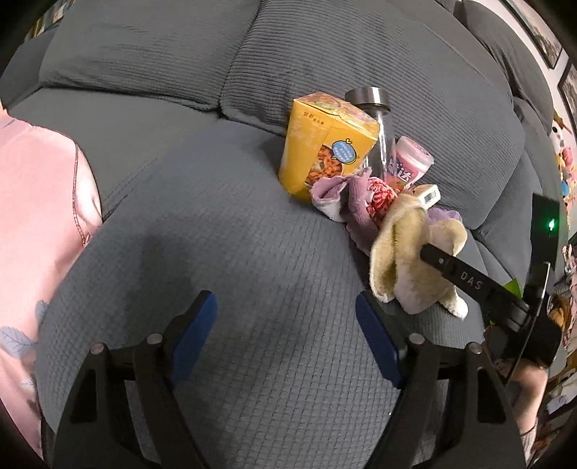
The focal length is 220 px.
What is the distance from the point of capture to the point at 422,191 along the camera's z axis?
0.254m

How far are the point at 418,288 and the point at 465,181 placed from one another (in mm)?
324

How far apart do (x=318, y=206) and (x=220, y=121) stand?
258 millimetres

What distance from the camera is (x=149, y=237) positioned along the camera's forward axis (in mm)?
164

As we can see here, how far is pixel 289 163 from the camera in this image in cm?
23.8

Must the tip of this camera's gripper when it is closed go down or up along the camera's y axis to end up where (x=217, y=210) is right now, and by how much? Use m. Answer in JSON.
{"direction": "up", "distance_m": 0.059}

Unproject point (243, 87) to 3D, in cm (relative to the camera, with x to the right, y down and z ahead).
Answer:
(-7.8, -25.1, 30.9)

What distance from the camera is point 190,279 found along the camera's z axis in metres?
0.155

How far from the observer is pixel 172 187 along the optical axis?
207 millimetres

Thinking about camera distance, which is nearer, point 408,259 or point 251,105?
point 408,259

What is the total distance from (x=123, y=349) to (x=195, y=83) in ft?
1.278

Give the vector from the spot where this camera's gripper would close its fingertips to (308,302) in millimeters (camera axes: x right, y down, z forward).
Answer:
(16, 20, 45)

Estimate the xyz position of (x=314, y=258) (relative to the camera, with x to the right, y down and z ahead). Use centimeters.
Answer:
(2.4, 2.1, 20.7)

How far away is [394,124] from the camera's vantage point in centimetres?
29.7

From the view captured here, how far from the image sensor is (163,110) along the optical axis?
0.914 ft

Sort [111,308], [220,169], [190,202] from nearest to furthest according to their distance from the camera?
[111,308], [190,202], [220,169]

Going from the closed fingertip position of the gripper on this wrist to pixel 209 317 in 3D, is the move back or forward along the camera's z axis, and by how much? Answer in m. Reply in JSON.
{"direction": "back", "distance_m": 0.034}

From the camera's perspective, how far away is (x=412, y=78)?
9.87 inches

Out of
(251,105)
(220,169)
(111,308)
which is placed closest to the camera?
(111,308)

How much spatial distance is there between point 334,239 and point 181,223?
153 millimetres

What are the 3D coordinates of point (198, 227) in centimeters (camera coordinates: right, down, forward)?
(-8.1, -0.8, 18.7)

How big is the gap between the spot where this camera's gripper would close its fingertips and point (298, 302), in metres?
0.047

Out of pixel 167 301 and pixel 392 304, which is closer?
pixel 167 301

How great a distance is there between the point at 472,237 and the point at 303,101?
0.570 metres

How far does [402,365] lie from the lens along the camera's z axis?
0.062 meters

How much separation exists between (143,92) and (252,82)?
20.3 cm

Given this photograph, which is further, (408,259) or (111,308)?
(408,259)
